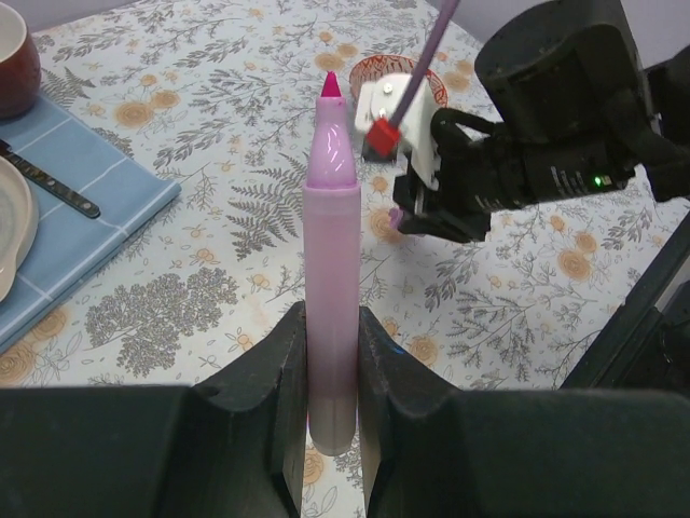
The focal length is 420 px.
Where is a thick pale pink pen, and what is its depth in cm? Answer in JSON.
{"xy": [331, 191], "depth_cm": 10.0}
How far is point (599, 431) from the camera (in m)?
0.032
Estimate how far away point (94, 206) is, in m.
0.404
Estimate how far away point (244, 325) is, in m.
0.383
